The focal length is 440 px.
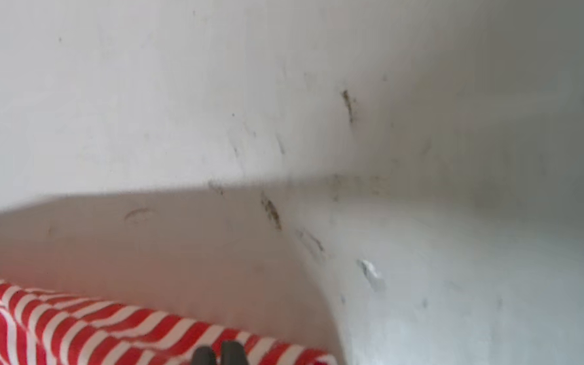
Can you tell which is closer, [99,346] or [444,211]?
[444,211]

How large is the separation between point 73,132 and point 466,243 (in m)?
0.13

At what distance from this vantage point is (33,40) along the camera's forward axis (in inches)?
5.91

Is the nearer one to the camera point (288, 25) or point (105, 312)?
point (288, 25)

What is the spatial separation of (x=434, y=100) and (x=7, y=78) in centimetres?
15.6

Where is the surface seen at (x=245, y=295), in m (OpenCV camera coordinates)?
(-0.016, 0.032, 0.143)

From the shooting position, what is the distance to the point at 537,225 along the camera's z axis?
4.64 inches

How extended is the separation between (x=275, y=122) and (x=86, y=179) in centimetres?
7.7

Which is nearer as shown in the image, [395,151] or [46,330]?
[395,151]

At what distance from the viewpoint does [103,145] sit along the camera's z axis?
0.15m

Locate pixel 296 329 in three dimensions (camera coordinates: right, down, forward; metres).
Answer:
(0.000, 0.040, 0.140)

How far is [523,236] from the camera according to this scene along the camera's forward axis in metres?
0.12

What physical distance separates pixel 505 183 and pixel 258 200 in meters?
0.06

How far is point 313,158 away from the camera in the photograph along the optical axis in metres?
0.13

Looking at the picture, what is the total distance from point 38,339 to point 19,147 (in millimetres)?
70

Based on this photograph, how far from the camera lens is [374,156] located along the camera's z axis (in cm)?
12.4

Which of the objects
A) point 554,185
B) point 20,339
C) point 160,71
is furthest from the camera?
point 20,339

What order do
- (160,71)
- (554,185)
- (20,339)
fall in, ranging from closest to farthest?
(554,185) → (160,71) → (20,339)

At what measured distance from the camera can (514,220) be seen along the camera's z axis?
11.9 cm

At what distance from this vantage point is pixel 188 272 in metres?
0.15

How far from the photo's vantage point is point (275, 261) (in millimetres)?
138

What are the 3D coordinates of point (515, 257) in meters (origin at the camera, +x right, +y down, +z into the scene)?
(0.051, 0.015, 0.121)

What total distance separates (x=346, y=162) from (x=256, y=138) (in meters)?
0.03
